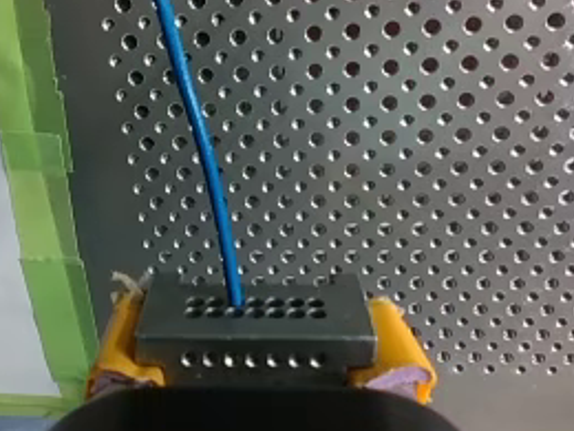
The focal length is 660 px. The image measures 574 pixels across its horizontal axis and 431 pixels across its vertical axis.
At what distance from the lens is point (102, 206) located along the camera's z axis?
0.403m

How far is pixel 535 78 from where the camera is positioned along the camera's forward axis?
1.137 ft

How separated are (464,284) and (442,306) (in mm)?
22

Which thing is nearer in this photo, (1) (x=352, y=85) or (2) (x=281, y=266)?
(1) (x=352, y=85)

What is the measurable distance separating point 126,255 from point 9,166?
89 millimetres

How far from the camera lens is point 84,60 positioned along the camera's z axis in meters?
0.358

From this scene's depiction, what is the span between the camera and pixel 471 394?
17.75 inches

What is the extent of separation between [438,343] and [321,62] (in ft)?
0.650

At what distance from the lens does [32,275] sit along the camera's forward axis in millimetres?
432

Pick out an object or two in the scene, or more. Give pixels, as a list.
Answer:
- connector [257,321]

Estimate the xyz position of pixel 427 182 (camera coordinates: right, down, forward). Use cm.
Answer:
(7.8, -1.9, 37.8)

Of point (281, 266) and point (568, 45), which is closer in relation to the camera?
point (568, 45)

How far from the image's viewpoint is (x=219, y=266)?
0.418m

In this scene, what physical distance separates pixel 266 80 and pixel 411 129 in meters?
0.083

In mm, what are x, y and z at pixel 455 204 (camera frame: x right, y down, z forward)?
(96, -6, 385)

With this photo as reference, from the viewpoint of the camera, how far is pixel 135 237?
0.412m

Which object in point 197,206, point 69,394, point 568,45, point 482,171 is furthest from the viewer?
point 69,394

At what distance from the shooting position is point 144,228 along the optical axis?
1.339 ft
